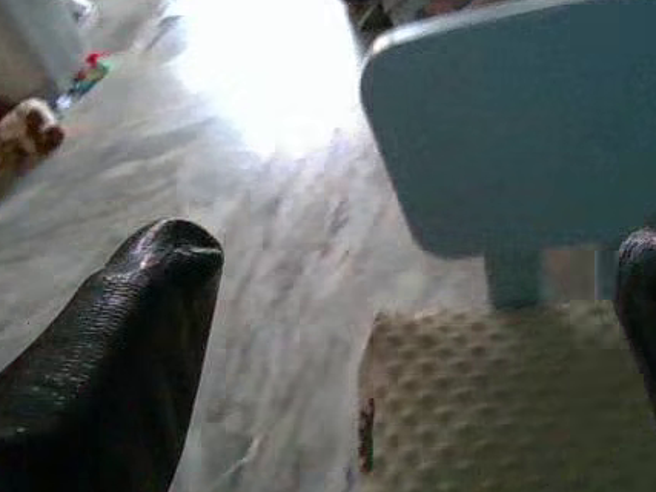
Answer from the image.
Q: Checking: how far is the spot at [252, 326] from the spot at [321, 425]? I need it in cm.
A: 22.9
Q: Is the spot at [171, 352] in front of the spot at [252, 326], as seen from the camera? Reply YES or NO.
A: YES.
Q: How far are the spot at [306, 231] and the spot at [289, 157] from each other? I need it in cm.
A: 23.4
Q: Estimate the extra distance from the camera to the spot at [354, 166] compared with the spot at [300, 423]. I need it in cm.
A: 34.4
